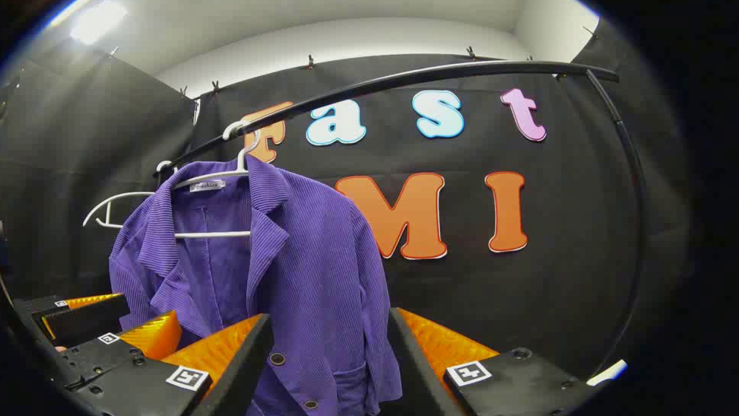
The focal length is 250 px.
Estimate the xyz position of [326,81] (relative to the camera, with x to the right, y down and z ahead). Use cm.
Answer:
(-18.3, -70.4, 103.8)

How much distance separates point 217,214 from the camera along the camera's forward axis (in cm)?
34.2

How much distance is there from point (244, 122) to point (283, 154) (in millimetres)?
645

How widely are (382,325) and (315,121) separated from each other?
94.2cm

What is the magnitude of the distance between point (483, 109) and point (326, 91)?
28.59 inches

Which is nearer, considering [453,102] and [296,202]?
[296,202]

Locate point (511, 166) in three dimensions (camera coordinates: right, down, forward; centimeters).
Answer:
(58.2, -18.4, 85.9)

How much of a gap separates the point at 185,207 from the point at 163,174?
0.359m

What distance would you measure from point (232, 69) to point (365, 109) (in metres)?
1.213

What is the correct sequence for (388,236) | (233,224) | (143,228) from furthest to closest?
(388,236), (233,224), (143,228)

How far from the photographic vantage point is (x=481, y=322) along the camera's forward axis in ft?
2.602

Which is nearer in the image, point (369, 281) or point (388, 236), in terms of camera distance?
point (369, 281)

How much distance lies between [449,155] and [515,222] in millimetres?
391

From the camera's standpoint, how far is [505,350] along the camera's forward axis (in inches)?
29.87

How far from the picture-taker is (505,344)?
2.503ft

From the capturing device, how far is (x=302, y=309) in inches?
12.70

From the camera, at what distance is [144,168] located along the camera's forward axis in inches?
28.67

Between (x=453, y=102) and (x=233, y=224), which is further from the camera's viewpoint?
(x=453, y=102)

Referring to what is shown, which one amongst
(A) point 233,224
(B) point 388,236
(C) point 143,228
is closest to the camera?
(C) point 143,228

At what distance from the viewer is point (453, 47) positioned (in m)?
1.058

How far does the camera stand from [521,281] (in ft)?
2.617

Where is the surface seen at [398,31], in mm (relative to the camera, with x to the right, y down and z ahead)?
(256, -1261, 1167)

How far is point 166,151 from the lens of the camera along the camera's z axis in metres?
0.866
